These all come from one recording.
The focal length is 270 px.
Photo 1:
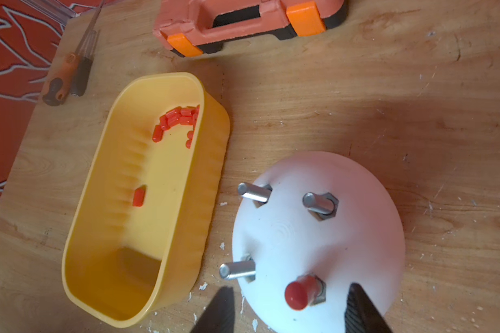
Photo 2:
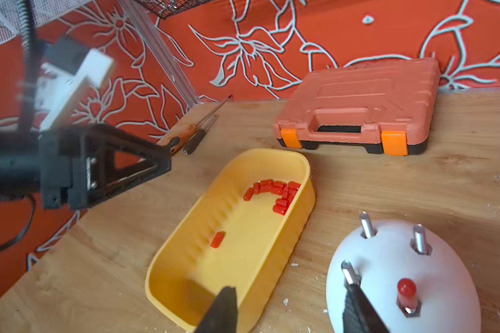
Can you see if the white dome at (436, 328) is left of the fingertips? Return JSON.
{"result": false}
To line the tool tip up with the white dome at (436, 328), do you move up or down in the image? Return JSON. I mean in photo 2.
{"result": "down"}
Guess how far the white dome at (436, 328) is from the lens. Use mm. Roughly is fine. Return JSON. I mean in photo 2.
{"result_mm": 177}
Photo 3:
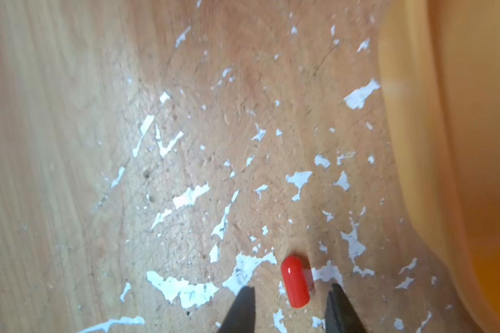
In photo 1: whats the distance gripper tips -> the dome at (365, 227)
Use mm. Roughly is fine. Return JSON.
{"result_mm": 66}
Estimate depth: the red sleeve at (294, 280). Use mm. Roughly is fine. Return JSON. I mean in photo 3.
{"result_mm": 144}
